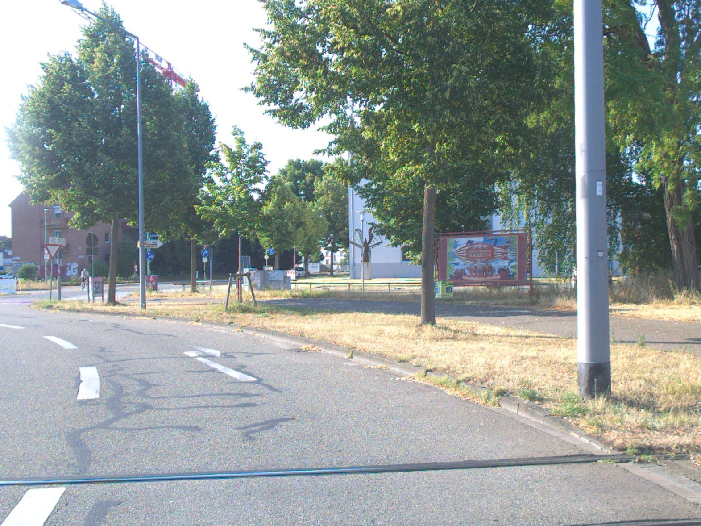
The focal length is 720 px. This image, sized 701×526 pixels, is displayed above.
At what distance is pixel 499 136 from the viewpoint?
13.0 meters

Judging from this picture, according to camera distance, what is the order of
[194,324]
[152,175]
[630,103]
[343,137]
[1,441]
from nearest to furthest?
[1,441] < [343,137] < [630,103] < [194,324] < [152,175]

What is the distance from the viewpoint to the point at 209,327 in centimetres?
1992

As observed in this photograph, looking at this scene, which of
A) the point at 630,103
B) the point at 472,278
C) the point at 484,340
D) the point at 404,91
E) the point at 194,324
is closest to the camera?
the point at 404,91

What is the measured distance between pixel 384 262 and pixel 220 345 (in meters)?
50.3

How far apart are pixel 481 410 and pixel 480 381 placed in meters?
1.07

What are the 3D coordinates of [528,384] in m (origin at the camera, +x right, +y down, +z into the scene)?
(2.09, 1.36, 8.45)

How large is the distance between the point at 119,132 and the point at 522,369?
23020 mm

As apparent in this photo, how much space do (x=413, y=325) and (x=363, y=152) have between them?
4.53 m

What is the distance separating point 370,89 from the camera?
43.6 ft

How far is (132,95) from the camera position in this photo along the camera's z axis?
28.1 metres

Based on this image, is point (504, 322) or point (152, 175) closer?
point (504, 322)

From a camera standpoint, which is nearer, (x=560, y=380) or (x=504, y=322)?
(x=560, y=380)

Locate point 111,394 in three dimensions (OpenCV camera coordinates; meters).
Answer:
(-2.92, 1.53, 8.87)

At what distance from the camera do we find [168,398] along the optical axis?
28.5 ft

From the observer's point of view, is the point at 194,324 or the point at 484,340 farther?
the point at 194,324

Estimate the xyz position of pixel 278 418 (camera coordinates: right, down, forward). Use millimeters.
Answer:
(-749, 1538, 7521)

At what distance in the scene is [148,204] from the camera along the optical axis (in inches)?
1168

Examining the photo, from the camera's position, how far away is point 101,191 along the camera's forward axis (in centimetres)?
2810

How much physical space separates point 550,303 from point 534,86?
10.1m

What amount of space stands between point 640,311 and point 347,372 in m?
11.9

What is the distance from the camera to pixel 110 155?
2807 centimetres

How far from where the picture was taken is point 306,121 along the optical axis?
658 inches
